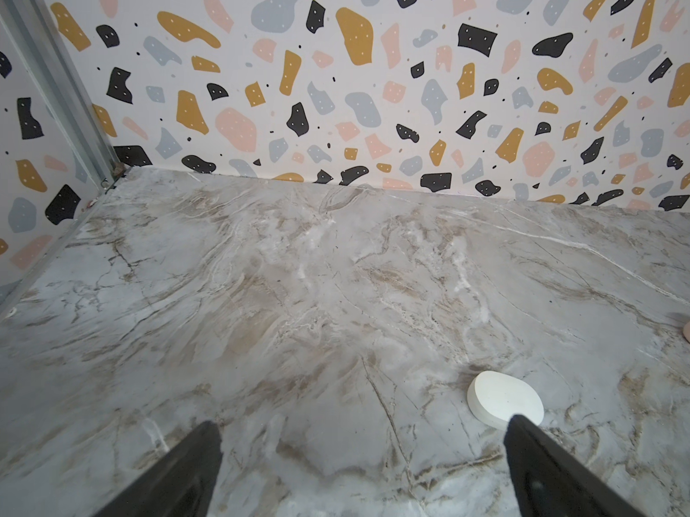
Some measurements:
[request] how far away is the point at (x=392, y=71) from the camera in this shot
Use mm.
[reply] 409 millimetres
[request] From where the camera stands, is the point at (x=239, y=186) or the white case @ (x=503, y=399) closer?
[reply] the white case @ (x=503, y=399)
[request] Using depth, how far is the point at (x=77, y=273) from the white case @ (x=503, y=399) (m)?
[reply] 0.437 metres
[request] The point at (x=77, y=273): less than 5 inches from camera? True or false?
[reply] false
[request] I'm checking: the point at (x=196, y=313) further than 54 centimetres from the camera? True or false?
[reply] false
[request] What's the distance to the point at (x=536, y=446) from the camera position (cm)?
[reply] 7.4 centimetres
